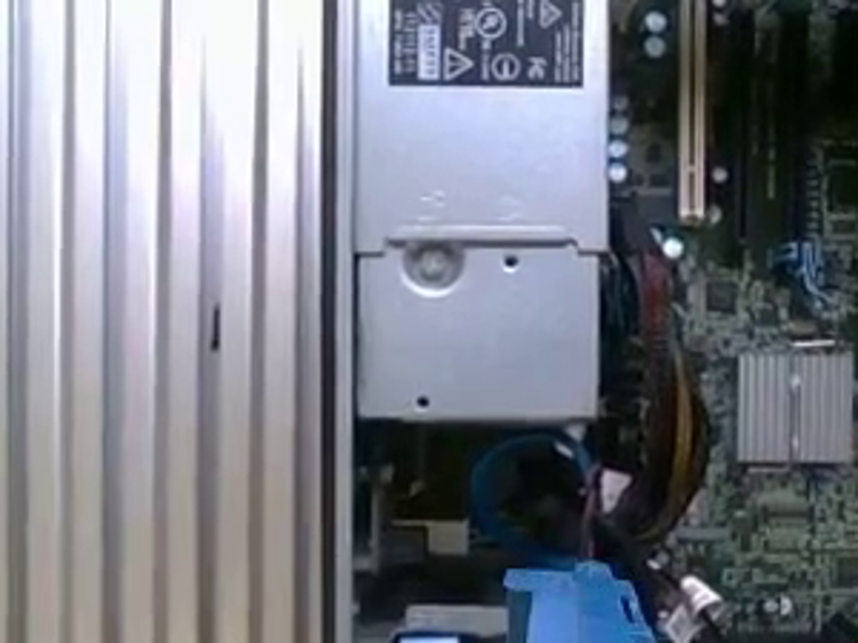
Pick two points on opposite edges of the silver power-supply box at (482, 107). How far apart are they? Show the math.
Physical size ≈ 6.4 cm
Edge pixels: (356, 107), (607, 107)
Size in the image = 607 - 356 = 251 px
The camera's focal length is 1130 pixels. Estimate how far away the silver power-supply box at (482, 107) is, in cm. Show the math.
Depth = focal length · physical size / size in the image = 1130 · 6.4 / 251 = 28.8 cm
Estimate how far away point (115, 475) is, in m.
0.460
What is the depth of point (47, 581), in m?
0.459
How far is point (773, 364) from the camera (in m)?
0.427
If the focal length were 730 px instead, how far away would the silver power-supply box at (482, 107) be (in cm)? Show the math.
Depth = focal length · physical size / size in the image = 730 · 6.4 / 251 = 18.6 cm
